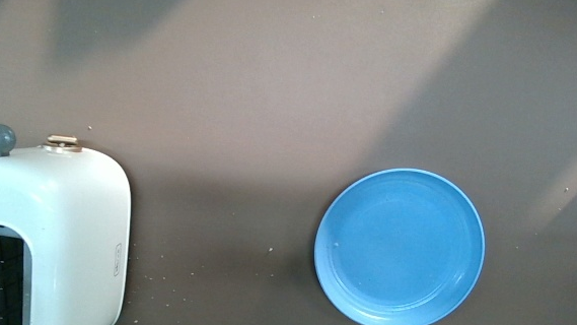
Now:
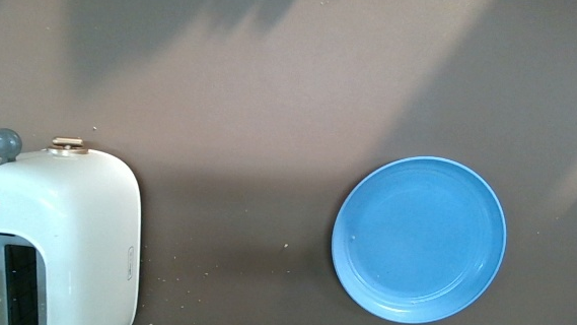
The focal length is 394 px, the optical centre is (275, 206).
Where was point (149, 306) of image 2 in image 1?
[135, 303]
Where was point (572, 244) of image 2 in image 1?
[550, 259]
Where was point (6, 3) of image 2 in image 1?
[10, 4]
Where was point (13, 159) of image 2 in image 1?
[7, 154]
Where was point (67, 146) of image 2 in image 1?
[61, 144]
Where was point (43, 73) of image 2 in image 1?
[42, 73]
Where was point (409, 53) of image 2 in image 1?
[396, 68]
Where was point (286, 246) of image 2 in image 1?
[271, 250]
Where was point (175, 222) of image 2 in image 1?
[164, 222]
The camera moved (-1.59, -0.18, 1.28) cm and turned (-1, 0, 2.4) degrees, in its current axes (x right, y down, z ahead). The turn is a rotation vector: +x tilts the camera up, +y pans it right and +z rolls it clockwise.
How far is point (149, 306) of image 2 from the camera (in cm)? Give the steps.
Match in image 1: (135, 303)
Lens distortion: small
With the camera's turn undone = (135, 303) rotated by (1, 0, -2.4) degrees = (140, 301)
Disparity in x = 140 - 149 = -9 px, too small to triangulate
Estimated depth ~ 49.1 cm
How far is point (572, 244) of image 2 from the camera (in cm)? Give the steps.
Match in image 1: (550, 259)
Lens distortion: small
With the camera's turn undone = (550, 259) rotated by (1, 0, -2.4) degrees = (551, 240)
Disparity in x = 551 - 572 = -21 px
Pixels from centre = 551 - 275 = 276 px
Depth = (focal length * move right - pixels from centre * move ahead) / disparity = (394 * (-1.59) - 276 * 1.28) / (-21) = (-626.46 - 353.28) / (-21) = -979.74 / (-21) = 46.7 cm
